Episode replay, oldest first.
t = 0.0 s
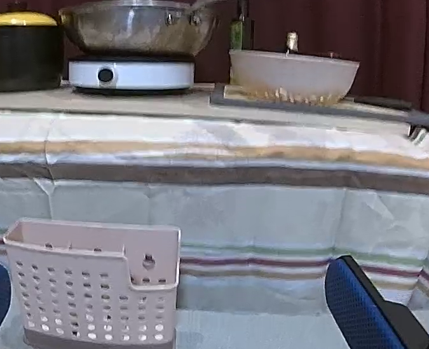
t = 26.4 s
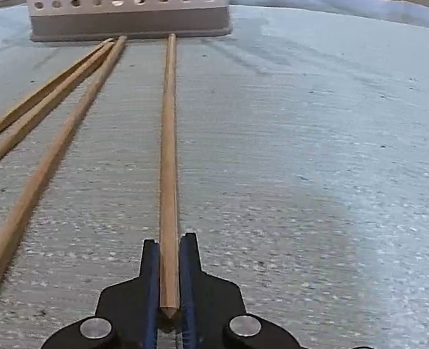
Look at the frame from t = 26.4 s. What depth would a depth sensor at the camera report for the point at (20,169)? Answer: Roughly 0.171m from the viewpoint.
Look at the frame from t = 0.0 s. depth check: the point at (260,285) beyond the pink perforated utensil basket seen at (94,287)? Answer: Yes
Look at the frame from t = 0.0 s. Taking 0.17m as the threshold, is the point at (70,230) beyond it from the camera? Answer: Yes
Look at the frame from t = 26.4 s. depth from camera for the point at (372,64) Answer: The depth is 0.272m.
